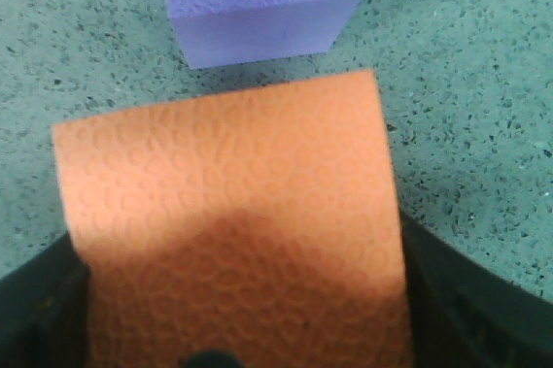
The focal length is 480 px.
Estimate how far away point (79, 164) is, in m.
0.087
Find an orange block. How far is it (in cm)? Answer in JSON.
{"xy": [232, 216], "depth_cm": 8.6}
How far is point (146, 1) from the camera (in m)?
0.205
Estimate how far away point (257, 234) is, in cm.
8.6
